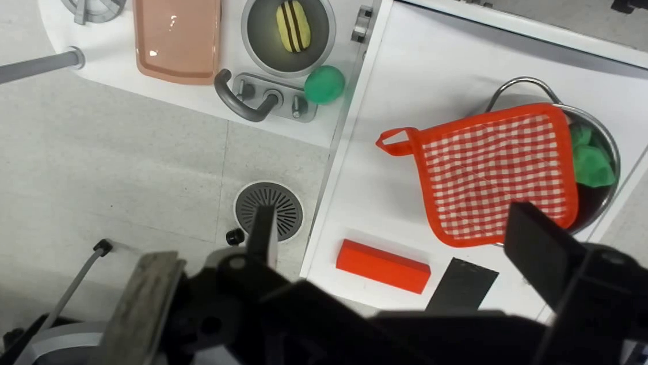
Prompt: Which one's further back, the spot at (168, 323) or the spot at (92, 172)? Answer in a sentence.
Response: The spot at (92, 172) is further.

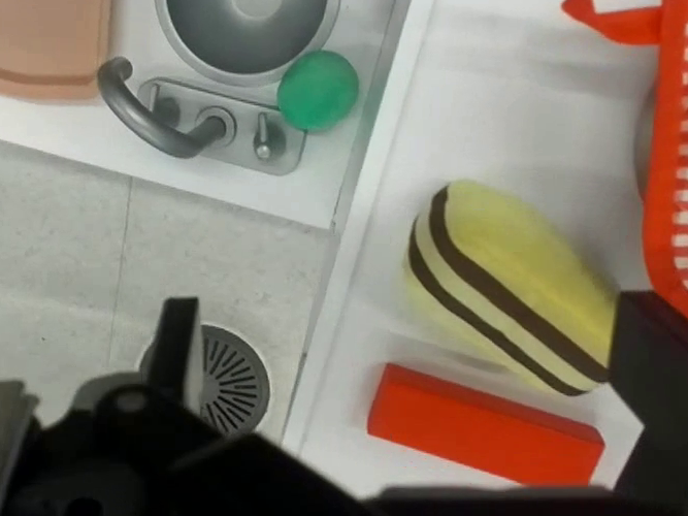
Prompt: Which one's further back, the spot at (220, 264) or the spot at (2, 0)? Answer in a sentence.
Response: The spot at (220, 264) is further.

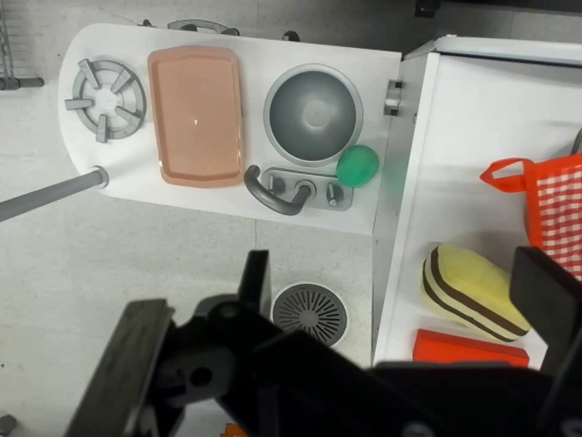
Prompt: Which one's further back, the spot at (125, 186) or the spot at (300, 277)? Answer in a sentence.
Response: The spot at (300, 277) is further.

